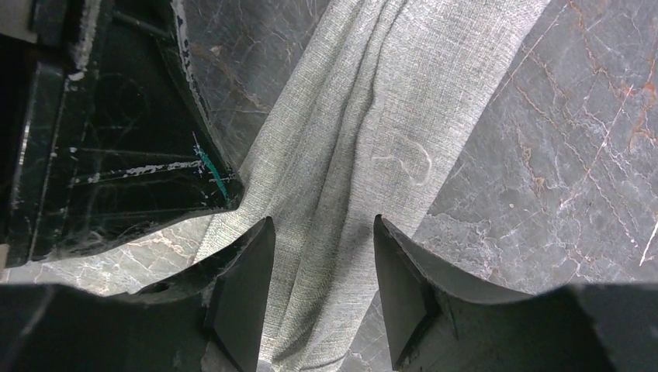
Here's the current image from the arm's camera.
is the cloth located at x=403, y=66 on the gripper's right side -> yes
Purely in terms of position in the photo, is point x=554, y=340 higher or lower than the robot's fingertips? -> lower
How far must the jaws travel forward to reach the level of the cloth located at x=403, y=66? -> approx. 2.2 in
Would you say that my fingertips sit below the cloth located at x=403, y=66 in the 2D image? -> yes
